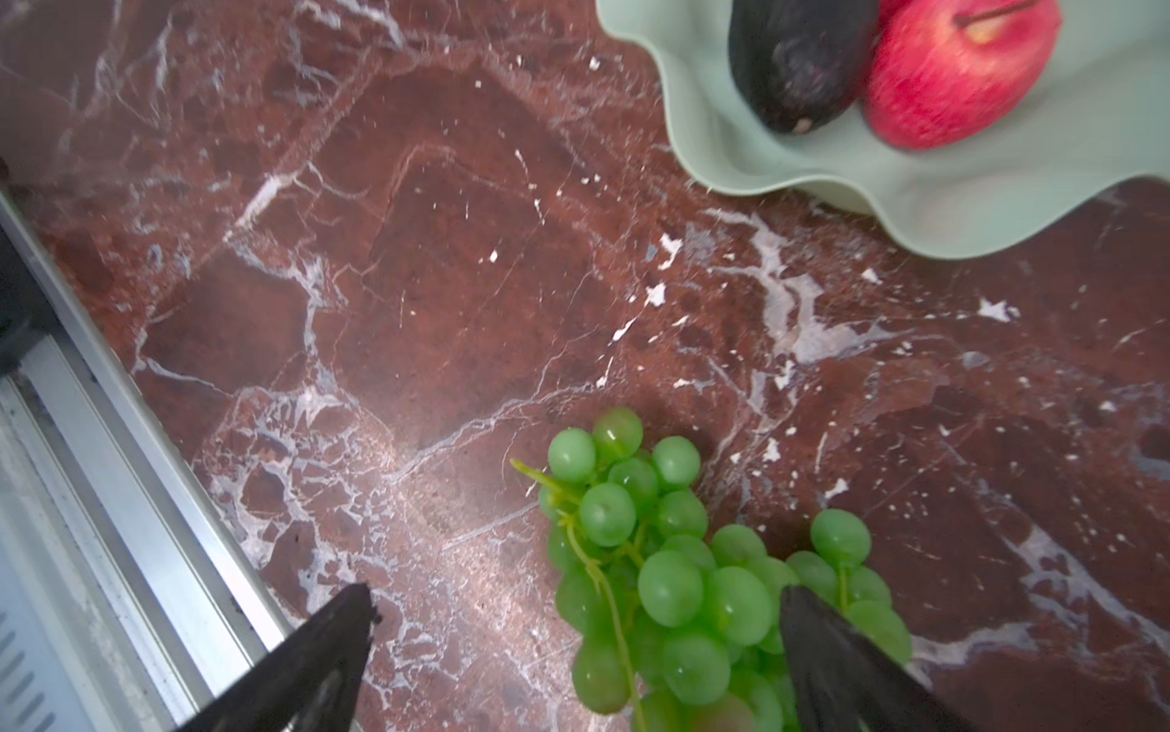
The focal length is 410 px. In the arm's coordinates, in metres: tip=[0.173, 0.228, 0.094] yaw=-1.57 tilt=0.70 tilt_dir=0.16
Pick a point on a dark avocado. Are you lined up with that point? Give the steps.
Dark avocado: pixel (798, 44)
Spot straight below the gripper: (582, 565)
Offset right in the image ≈ 0.086 m
Offset up in the image ≈ 0.177 m
Image right, in the arm's axes = (cos(yaw), sin(yaw)) = (cos(-1.57), sin(-1.57)) = (0.001, -1.000)
Image up, in the arm's axes = (-sin(yaw), cos(yaw)) = (1.000, 0.001)
Move = offset right × image right + offset up × image up = 0.086 × (0.001, -1.000) + 0.177 × (1.000, 0.001) = (0.177, -0.086) m
New position = tip + move = (0.173, 0.228) + (0.177, -0.086) = (0.350, 0.142) m
Distance to move = √(0.177² + (-0.086)²) = 0.197 m
Lined up (within 0.02 m)? 0.197 ≥ 0.02, so no
